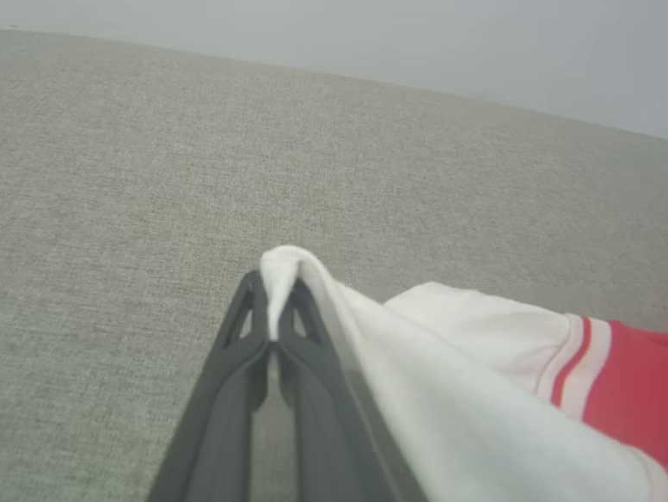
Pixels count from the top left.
depth of the spot at pixel (226, 272)
(in centimeters) Number only.
17.6

depth of the spot at pixel (145, 281)
(in centimeters) Number only.
16.4

depth of the spot at pixel (5, 18)
(in centimeters) Number only.
51.1

depth of the spot at pixel (595, 286)
(in centimeters) Number only.
22.0

